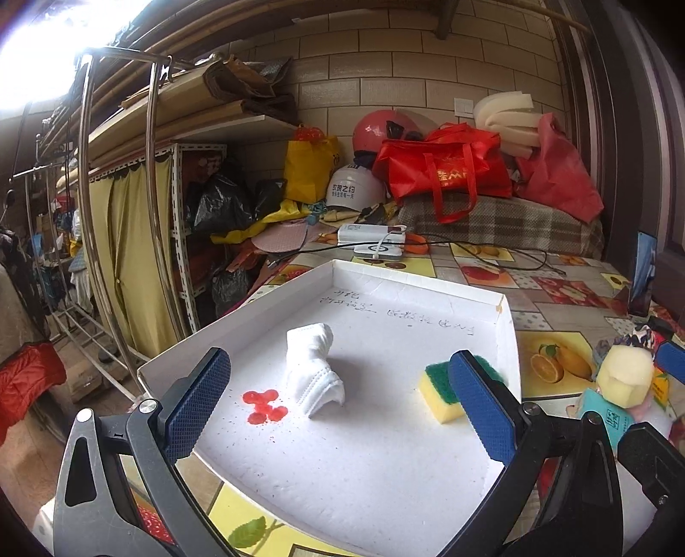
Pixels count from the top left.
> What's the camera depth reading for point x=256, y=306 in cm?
~26.1 centimetres
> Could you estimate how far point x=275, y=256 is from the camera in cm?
~81.7 centimetres
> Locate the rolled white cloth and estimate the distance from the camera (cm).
x=315, y=369, 16.5 centimetres
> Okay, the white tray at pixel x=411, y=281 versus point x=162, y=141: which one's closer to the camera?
The white tray at pixel x=411, y=281
